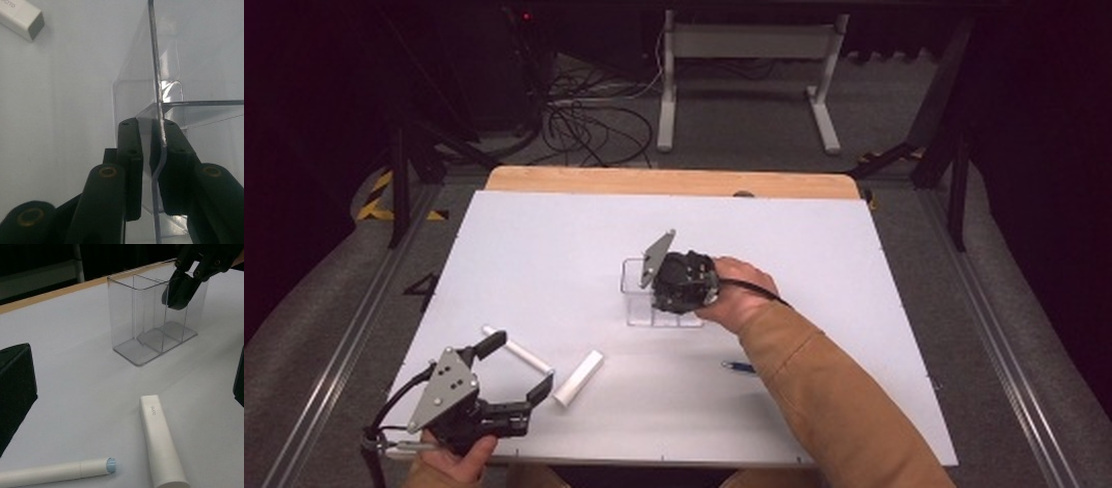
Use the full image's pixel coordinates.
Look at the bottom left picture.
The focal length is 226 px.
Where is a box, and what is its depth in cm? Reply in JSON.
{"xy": [143, 317], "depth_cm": 25.4}
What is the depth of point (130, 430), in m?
0.219
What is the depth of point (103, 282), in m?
0.606
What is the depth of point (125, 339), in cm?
29.0
